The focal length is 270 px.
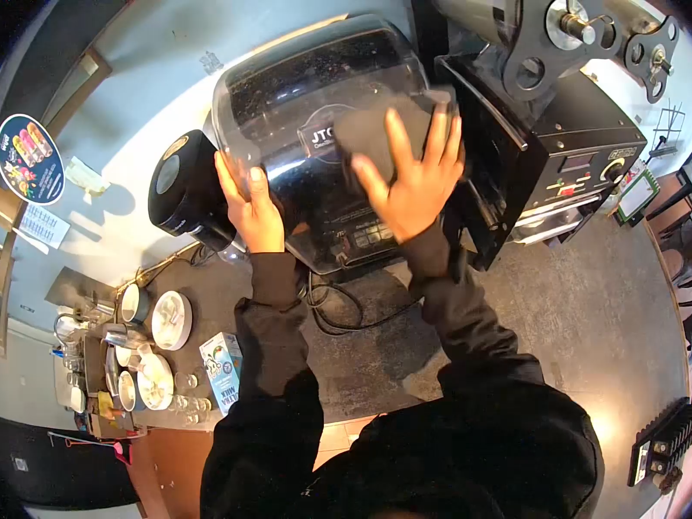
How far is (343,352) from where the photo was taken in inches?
21.38

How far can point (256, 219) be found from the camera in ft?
0.965

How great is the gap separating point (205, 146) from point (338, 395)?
524 millimetres

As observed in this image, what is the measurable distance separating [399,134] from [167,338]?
0.812 m

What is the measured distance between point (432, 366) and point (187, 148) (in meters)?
0.591

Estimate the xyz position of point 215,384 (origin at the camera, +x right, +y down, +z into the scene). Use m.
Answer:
(-0.319, 0.299, 0.537)

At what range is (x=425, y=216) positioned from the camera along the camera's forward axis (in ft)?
0.989

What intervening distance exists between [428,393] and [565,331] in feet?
1.108

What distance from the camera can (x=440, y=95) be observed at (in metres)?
0.220

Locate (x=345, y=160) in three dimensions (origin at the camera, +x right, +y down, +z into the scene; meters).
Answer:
(-0.001, -0.107, 0.271)

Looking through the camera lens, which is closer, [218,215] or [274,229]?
[274,229]

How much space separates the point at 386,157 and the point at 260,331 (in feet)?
0.786

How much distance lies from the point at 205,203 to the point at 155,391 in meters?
0.656

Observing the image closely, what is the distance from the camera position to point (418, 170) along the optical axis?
26.6 cm

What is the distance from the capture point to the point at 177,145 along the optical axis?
330 mm

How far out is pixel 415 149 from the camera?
263mm

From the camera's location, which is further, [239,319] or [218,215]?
[218,215]

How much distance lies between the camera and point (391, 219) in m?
0.299

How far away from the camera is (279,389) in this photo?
0.967 feet

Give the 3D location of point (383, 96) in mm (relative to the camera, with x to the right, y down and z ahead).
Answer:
(38, -170, 238)
